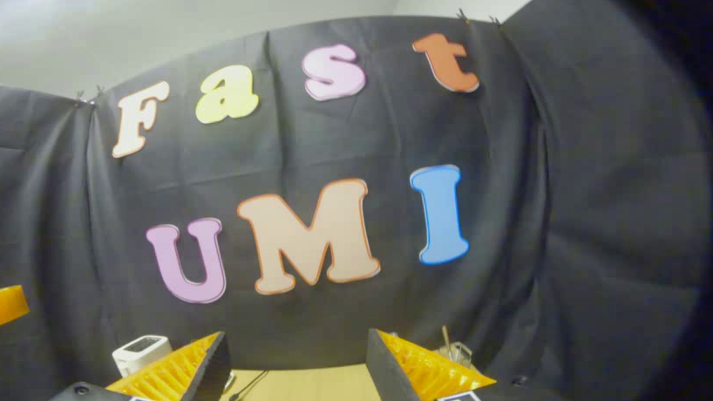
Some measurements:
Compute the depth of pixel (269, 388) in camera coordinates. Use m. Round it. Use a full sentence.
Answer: The distance between the lens and pixel (269, 388) is 0.62 m.
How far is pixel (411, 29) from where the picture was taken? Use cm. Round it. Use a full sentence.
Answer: The depth of pixel (411, 29) is 84 cm.
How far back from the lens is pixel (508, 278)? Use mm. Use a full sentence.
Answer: The depth of pixel (508, 278) is 803 mm.
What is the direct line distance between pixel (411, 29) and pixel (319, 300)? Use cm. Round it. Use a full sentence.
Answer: The straight-line distance between pixel (411, 29) and pixel (319, 300) is 109 cm.
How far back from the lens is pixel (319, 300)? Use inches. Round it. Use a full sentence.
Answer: Along the camera's viewing axis, pixel (319, 300) is 30 in out.
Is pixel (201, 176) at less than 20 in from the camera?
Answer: no
